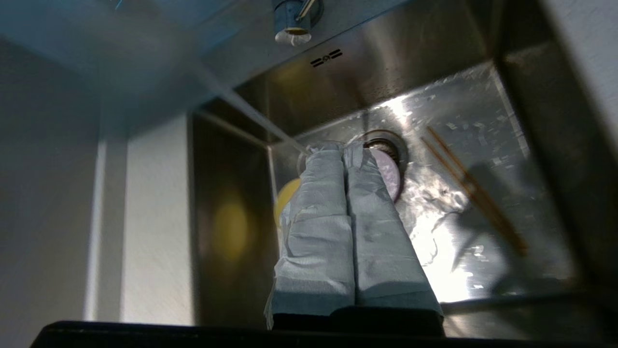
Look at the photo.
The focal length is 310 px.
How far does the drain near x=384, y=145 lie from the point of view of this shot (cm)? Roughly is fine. 58 centimeters
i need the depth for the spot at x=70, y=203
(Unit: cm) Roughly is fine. 52 centimeters
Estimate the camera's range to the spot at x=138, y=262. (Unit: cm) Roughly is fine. 52 centimeters
